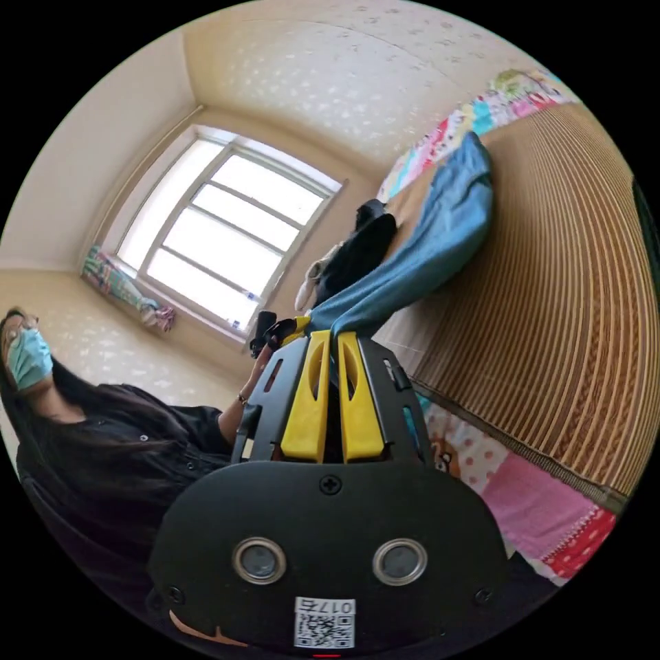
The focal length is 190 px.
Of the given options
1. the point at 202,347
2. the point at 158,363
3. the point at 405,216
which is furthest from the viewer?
the point at 202,347

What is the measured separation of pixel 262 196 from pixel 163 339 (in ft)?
6.12

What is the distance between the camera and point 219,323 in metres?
1.83

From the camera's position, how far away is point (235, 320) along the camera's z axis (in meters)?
1.91

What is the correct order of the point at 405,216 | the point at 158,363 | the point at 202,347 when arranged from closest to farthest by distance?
the point at 405,216
the point at 158,363
the point at 202,347

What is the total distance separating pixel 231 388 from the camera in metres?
1.70

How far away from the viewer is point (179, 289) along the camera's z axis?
66.91 inches

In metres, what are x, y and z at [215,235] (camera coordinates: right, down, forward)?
(-1.262, -1.106, 1.704)

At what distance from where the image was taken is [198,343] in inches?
67.48

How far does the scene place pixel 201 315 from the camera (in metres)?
1.78

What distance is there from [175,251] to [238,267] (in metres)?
0.81

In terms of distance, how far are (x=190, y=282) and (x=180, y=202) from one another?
100.5 centimetres

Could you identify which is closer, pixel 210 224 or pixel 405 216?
pixel 405 216

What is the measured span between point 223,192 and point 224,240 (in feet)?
2.02

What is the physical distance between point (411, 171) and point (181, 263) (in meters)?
2.30

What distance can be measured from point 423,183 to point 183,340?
230.7cm

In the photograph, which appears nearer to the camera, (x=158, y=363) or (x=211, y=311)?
(x=158, y=363)

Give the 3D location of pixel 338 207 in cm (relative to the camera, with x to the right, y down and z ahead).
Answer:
(7.3, -134.5, 173.5)

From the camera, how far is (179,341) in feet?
5.37

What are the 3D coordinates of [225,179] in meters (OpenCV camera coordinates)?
(-1.228, -1.827, 1.586)

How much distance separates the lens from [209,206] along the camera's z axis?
1.61 meters

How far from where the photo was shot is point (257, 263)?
6.142ft
